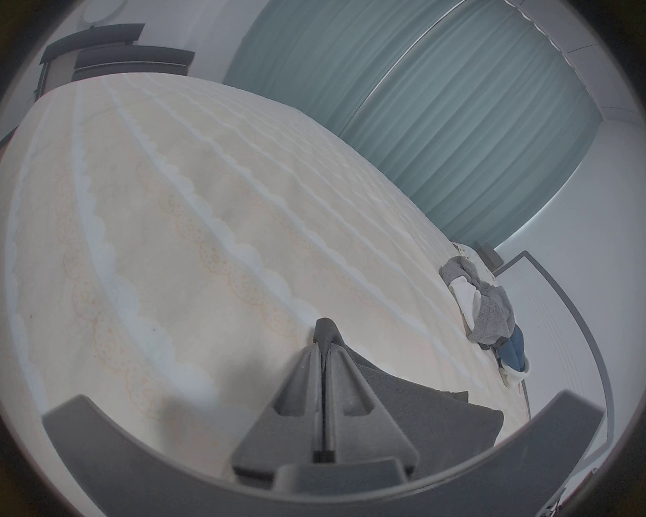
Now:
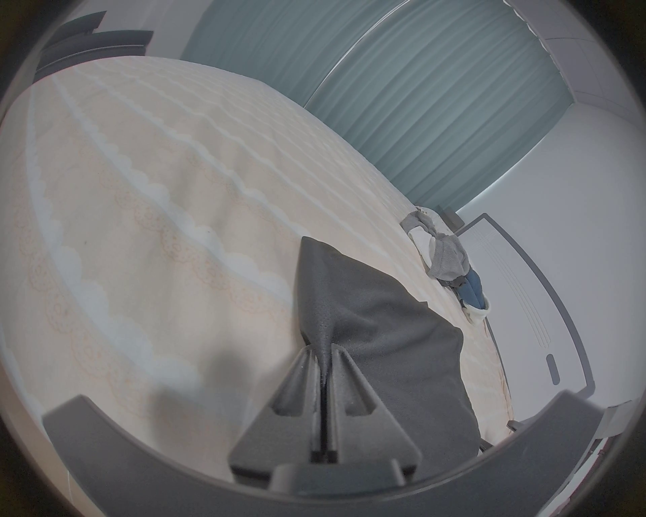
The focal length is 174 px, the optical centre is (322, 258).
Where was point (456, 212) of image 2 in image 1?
[495, 249]
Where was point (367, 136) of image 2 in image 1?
[403, 167]
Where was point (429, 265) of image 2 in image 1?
[471, 326]
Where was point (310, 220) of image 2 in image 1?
[321, 292]
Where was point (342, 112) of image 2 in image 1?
[377, 141]
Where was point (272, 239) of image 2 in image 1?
[249, 335]
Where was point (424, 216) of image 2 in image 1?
[467, 263]
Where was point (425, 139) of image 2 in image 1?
[463, 170]
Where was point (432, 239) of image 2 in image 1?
[477, 294]
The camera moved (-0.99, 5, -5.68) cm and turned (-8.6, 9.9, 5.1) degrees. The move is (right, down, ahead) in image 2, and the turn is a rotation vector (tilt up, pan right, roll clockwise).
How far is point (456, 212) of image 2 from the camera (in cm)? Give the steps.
In image 1: (495, 249)
Lens distortion: too large to triangulate
Depth ≈ 147.8 cm
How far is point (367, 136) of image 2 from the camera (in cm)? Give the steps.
In image 1: (403, 167)
Lens distortion: too large to triangulate
Depth ≈ 126.0 cm
